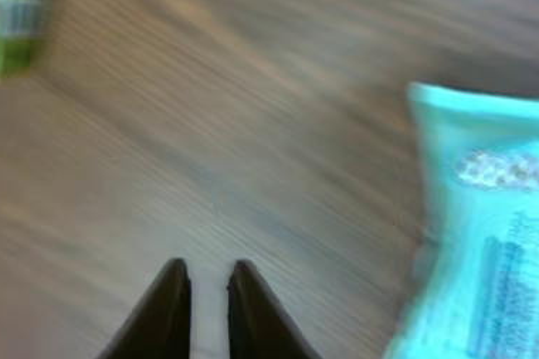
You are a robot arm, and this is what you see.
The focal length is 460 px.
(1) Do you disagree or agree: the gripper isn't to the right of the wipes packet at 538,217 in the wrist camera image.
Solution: agree
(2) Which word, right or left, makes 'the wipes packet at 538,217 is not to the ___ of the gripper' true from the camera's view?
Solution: left
